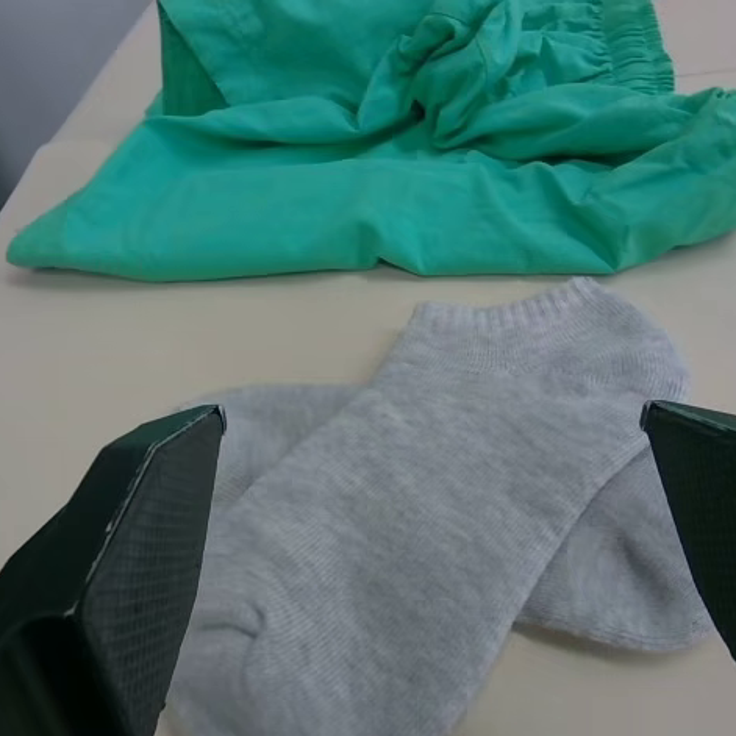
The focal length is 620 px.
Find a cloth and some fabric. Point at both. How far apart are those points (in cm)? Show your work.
Cloth: pixel (369, 577), depth ≈ 15.4 cm
Fabric: pixel (614, 586), depth ≈ 15.2 cm
Difference in the image plane ≈ 6.1 cm
Depth difference = 15.4 - 15.2 = 0.2 cm
Distance = √(difference in the image plane² + depth difference²) = √(6.1² + 0.2²) = 6.1 cm
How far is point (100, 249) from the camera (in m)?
0.289
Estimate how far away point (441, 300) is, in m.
0.250
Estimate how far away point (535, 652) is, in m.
0.148
